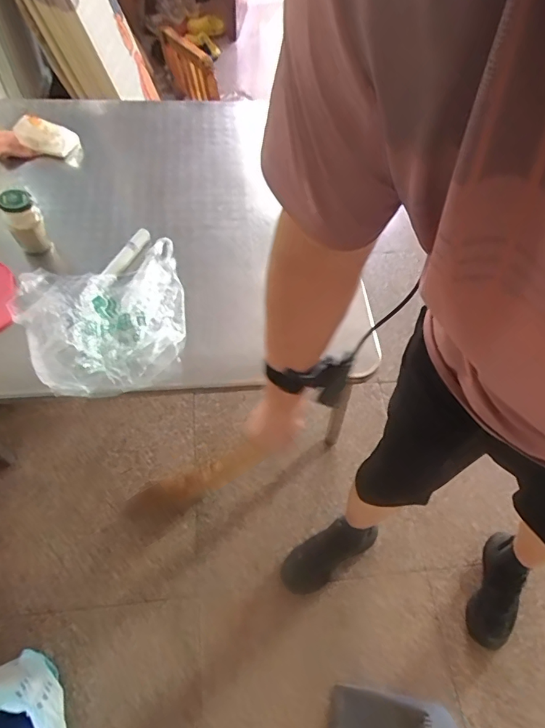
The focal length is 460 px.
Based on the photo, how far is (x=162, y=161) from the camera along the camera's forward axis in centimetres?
121.1

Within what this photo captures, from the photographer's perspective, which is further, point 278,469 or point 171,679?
point 278,469

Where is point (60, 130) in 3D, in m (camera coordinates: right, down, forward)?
(-0.487, -0.528, 1.154)

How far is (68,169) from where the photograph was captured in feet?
3.814

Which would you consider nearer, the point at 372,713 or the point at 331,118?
the point at 331,118

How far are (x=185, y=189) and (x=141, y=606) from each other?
100.2 centimetres

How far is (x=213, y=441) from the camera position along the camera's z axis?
130.6cm

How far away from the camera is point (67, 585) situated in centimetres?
106.1

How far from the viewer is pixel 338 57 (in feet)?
0.751

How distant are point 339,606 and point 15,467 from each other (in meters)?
0.908

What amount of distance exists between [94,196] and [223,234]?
28.5cm

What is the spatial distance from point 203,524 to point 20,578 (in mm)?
439

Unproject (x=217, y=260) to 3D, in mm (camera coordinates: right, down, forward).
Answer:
(-120, -223, 1063)

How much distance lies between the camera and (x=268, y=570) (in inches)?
43.44

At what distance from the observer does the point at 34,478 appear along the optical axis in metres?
1.224

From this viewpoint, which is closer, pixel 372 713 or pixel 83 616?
pixel 372 713

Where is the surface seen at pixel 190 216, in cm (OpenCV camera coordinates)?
(-18.7, -33.0, 111.6)

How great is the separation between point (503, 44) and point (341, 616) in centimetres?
112.7

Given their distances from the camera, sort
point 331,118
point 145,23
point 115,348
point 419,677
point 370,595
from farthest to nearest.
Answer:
point 145,23
point 370,595
point 419,677
point 115,348
point 331,118

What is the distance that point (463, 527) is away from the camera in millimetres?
1175

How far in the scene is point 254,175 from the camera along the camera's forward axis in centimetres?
120.5

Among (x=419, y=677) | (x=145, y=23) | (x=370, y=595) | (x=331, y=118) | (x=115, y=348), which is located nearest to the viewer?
(x=331, y=118)

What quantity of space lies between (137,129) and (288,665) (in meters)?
1.342
